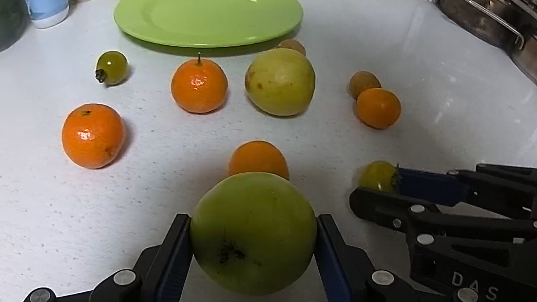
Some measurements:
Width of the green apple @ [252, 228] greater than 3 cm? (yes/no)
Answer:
yes
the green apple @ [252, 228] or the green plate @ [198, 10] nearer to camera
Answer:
green apple
